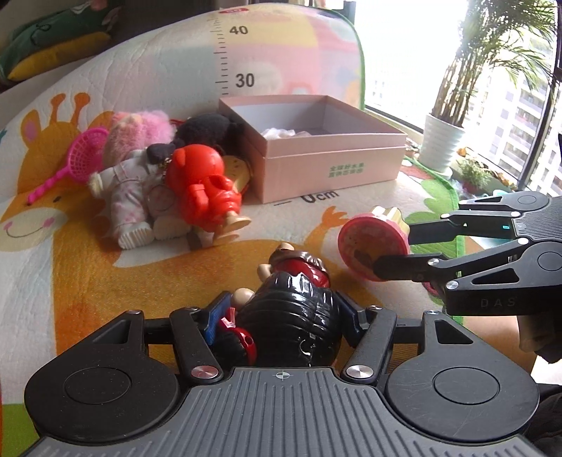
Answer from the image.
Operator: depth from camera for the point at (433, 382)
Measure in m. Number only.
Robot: 0.050
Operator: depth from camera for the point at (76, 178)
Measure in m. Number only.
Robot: 0.271
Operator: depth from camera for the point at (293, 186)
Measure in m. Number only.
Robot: 0.265
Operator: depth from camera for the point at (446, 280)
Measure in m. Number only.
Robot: 0.127
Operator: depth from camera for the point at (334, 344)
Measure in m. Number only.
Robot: 0.106
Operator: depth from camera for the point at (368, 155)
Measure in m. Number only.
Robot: 0.281
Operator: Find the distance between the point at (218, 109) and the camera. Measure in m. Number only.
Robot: 0.356
